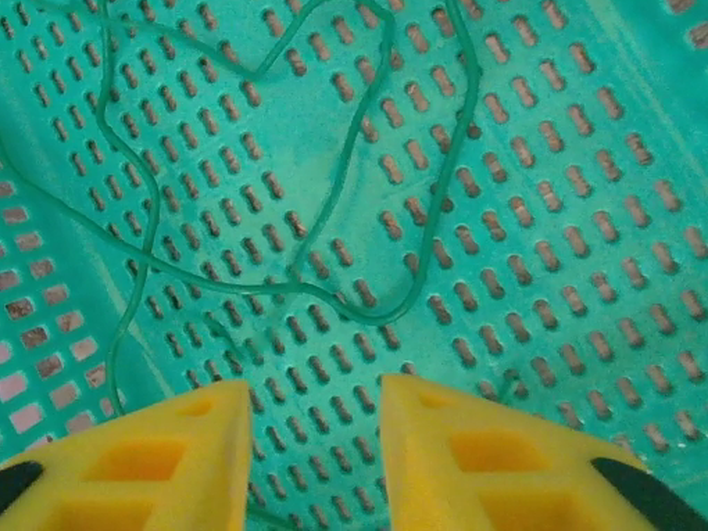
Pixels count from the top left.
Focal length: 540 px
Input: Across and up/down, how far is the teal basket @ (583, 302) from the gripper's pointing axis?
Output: 7.9 cm to the right; 2.3 cm down
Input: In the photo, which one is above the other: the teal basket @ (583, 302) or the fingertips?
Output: the teal basket @ (583, 302)
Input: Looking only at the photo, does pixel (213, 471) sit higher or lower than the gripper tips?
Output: lower
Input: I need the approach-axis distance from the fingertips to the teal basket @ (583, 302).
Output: ~6.0 cm
